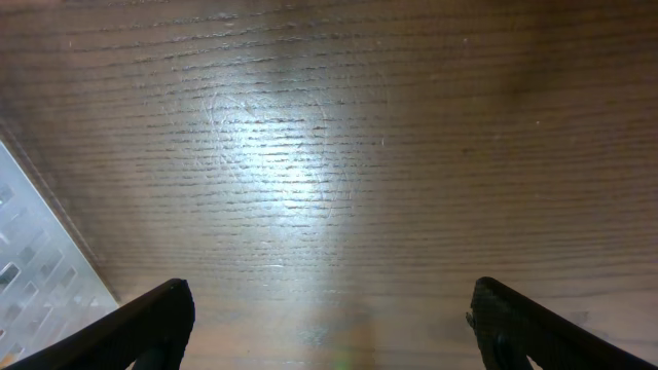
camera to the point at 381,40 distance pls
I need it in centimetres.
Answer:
Approximately 11 cm.
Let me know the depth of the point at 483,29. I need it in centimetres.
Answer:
Approximately 11 cm.
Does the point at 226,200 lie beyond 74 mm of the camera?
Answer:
Yes.
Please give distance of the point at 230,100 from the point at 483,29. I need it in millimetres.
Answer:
Approximately 94 mm.
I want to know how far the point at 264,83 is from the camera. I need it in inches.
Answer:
Approximately 5 in.
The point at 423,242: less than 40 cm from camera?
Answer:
Yes.
